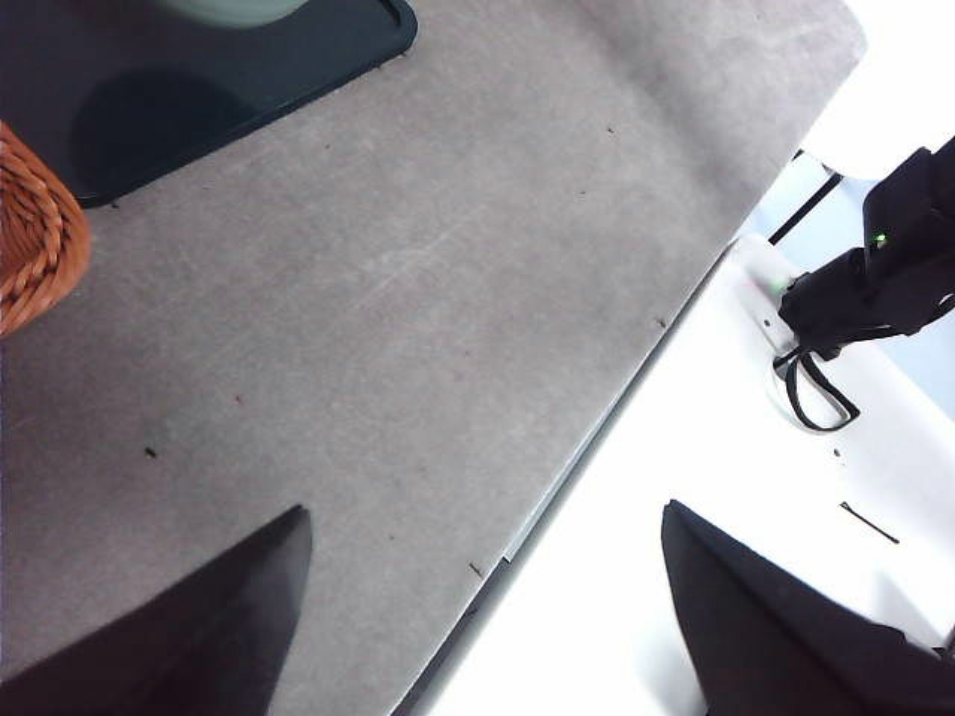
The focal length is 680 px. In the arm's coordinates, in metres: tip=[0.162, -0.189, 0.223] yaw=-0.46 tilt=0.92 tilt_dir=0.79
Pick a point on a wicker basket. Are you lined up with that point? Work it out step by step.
Wicker basket: pixel (45, 231)
Going straight down, the gripper lands at: (303, 643)
Error right in the image ≈ -0.121 m
Error up in the image ≈ 0.127 m
Image right, in the arm's axes = (cos(yaw), sin(yaw)) = (cos(-0.46), sin(-0.46)) = (0.896, -0.444)
Image up, in the arm's axes = (-sin(yaw), cos(yaw)) = (0.444, 0.896)
Move = error right × image right + error up × image up = -0.121 × (0.896, -0.444) + 0.127 × (0.444, 0.896) = (-0.052, 0.168) m
New position = tip + move = (0.162, -0.189) + (-0.052, 0.168) = (0.110, -0.021) m
Distance to move = √((-0.052)² + 0.168²) = 0.176 m
Lined up (within 0.02 m)? 0.176 ≥ 0.02, so no
